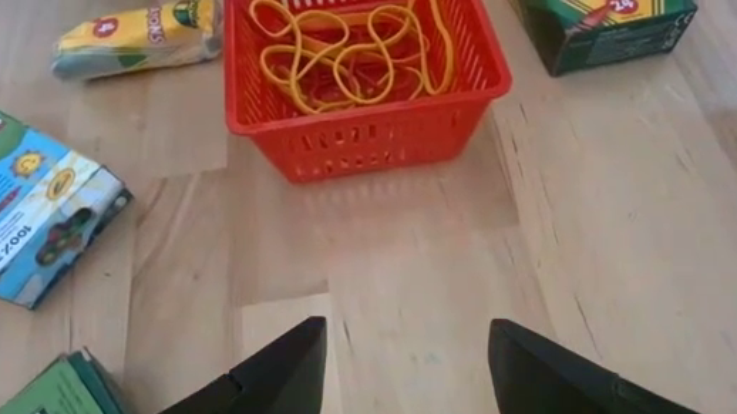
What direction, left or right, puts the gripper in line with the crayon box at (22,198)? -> left
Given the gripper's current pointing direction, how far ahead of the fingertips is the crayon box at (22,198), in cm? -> 10.8
